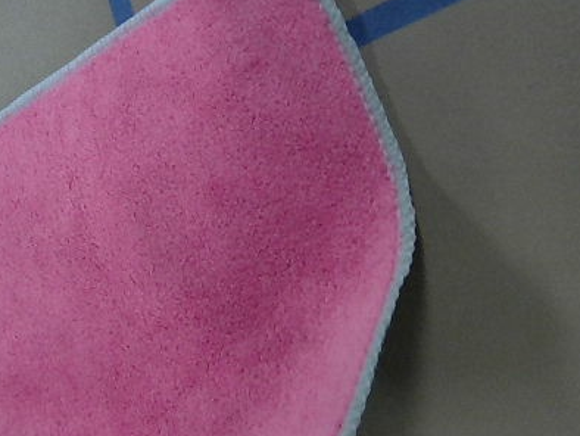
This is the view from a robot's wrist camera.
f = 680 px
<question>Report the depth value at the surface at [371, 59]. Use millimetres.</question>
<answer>222 millimetres</answer>
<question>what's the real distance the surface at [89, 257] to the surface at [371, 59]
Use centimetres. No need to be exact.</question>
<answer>14 centimetres</answer>
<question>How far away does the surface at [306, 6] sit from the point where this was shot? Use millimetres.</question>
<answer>230 millimetres</answer>
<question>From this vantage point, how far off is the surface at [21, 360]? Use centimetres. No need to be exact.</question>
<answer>31 centimetres</answer>
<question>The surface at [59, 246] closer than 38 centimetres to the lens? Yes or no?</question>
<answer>Yes</answer>
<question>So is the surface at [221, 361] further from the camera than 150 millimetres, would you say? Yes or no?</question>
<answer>Yes</answer>
